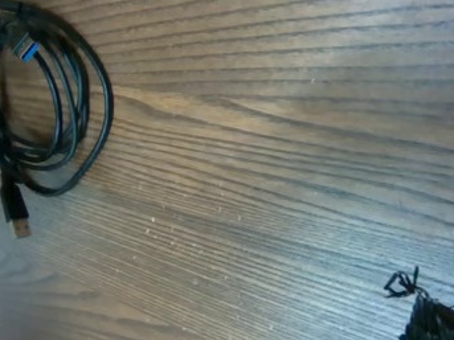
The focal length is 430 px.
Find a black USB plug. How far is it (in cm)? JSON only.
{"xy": [15, 209], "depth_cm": 29.5}
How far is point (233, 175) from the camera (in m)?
0.239
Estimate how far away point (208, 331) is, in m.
0.283
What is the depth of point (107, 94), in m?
0.269
